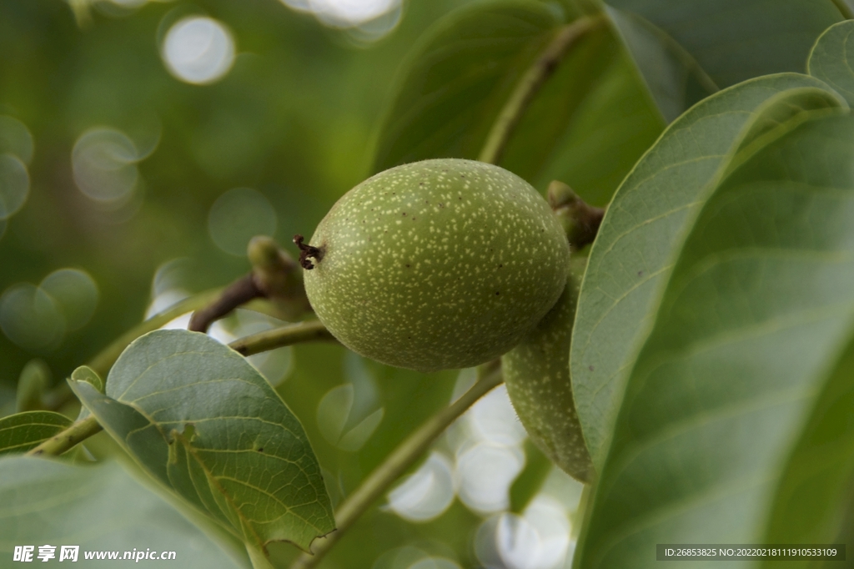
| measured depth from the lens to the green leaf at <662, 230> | 18.2 cm |
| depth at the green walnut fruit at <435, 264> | 20.3 cm |
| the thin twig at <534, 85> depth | 26.5 cm |
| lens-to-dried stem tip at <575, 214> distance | 23.0 cm |
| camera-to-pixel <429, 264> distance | 20.3 cm |
